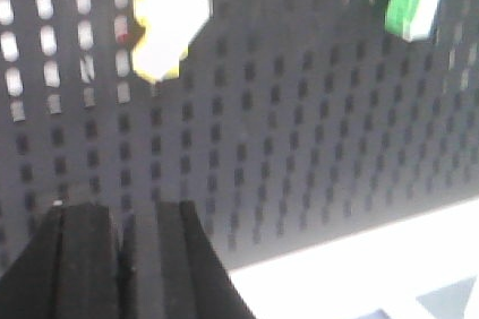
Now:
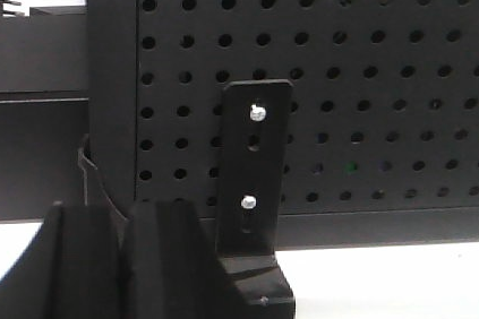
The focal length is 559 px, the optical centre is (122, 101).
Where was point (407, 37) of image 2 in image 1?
[179, 138]
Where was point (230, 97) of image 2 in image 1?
[40, 215]
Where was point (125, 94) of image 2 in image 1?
out of view
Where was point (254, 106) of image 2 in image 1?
hidden
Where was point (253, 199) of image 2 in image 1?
hidden
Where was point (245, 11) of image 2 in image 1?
[39, 146]
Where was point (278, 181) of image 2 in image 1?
hidden
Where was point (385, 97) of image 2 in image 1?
[172, 184]
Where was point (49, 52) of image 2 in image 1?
out of view
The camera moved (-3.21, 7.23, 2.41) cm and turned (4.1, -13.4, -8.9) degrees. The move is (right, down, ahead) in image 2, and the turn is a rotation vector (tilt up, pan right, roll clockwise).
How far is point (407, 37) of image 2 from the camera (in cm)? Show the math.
In image 1: (179, 138)
Lens distortion: small
Without the rotation = (179, 138) rotated by (-4.1, 13.4, 8.9) degrees = (307, 201)
Disparity in y = 201 − 37 = 164 px
Pixels from centre = 201 − 101 = 100 px
Depth = (focal length × move down − pixels from centre × move ahead) ÷ disparity = (559 × 7.23 − 100 × 2.41) ÷ 164 = (4041.57 − 241) ÷ 164 = 3800.57 ÷ 164 = 23.2 cm
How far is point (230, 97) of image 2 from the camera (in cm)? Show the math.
In image 1: (40, 215)
Lens distortion: small
Without the rotation = (40, 215) rotated by (-4.1, 13.4, 8.9) degrees = (151, 252)
Disparity in y = 252 − 97 = 155 px
Pixels from centre = 252 − 101 = 151 px
Depth = (focal length × move down − pixels from centre × move ahead) ÷ disparity = (559 × 7.23 − 151 × 2.41) ÷ 155 = (4041.57 − 363.91) ÷ 155 = 3677.66 ÷ 155 = 23.7 cm
